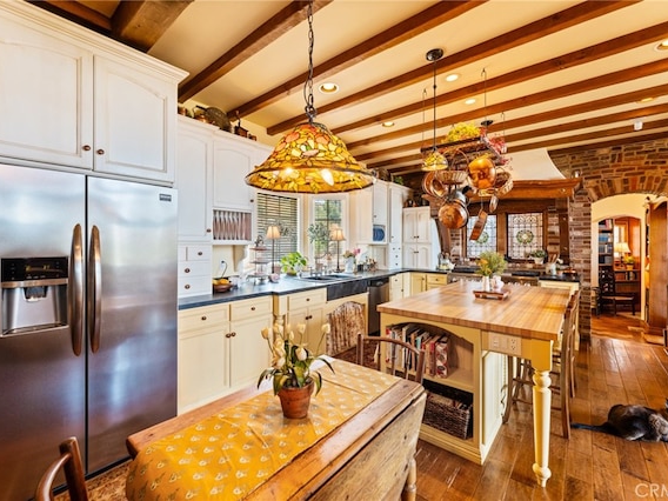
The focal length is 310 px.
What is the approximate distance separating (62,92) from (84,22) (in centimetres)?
70

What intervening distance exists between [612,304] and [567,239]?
121 inches

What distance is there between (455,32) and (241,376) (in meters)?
3.16

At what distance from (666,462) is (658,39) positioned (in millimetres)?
2761

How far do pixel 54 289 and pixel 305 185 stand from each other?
147 centimetres

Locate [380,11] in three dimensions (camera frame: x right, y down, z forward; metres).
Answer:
(0.28, -1.47, 1.94)

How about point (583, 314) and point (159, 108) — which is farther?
point (583, 314)

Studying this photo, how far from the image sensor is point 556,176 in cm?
477

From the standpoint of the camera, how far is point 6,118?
5.06ft

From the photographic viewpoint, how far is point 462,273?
5.22 m

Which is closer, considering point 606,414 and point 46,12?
point 46,12

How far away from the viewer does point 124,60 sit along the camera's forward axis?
1961 mm

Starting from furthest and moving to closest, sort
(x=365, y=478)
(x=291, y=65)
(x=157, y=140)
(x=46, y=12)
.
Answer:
(x=291, y=65), (x=157, y=140), (x=46, y=12), (x=365, y=478)

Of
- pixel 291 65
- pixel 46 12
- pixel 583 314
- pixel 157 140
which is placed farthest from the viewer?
pixel 583 314

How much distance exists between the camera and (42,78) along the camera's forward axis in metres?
1.65

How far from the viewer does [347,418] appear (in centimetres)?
120

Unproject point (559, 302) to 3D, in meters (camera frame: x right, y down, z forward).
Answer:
(1.90, 0.45, 2.72)

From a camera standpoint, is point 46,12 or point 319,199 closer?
point 46,12

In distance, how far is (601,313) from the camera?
22.0ft

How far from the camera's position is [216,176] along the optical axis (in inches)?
116

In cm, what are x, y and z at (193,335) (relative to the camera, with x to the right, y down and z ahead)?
(-111, 67, 242)

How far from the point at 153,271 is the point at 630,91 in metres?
4.42

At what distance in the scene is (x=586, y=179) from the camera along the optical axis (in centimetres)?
476
